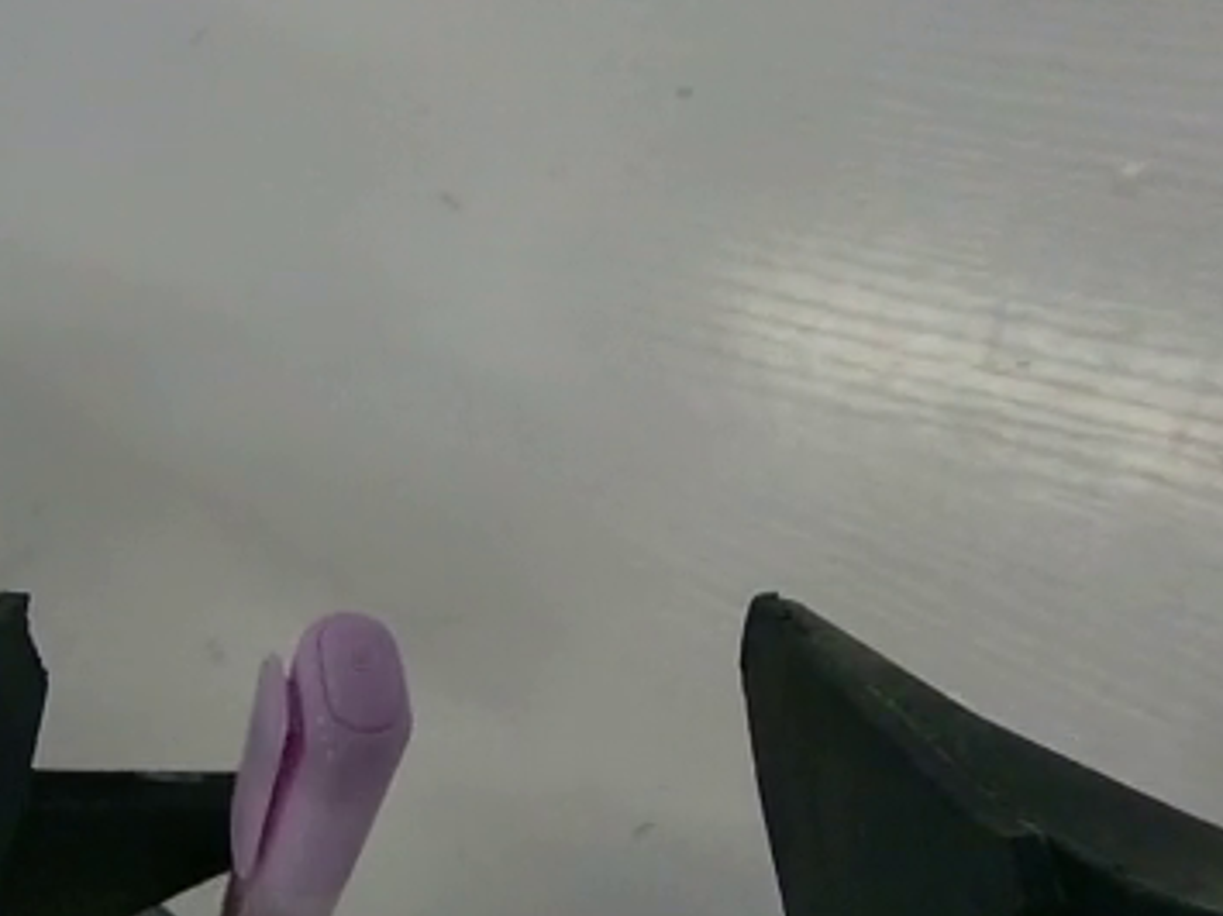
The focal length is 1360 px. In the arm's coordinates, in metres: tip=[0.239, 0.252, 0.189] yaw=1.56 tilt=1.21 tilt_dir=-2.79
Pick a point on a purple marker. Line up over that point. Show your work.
Purple marker: pixel (329, 721)
Spot straight below the gripper: (992, 673)
Gap right in the image ≈ -0.020 m
Gap up in the image ≈ -0.010 m
Image right, in the arm's axes = (cos(yaw), sin(yaw)) = (cos(1.56), sin(1.56)) = (0.011, 1.000)
Image up, in the arm's axes = (-sin(yaw), cos(yaw)) = (-1.000, 0.011)
Move = gap right * image right + gap up * image up = -0.020 * (0.011, 1.000) + (-0.010) * (-1.000, 0.011) = (0.010, -0.020) m
Target = tip + move = (0.239, 0.252) + (0.010, -0.020) = (0.249, 0.232) m
Distance to move = sqrt(0.010^2 + (-0.020)^2) = 0.022 m
Lined up already (within 0.02 m)? 0.022 >= 0.02, so no
